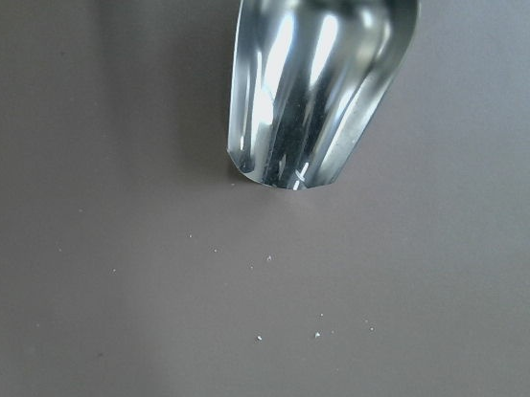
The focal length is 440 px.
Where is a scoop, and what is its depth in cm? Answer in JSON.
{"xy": [319, 86], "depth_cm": 26.1}
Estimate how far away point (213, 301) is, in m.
0.29
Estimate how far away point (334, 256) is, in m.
0.30
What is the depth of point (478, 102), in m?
0.29
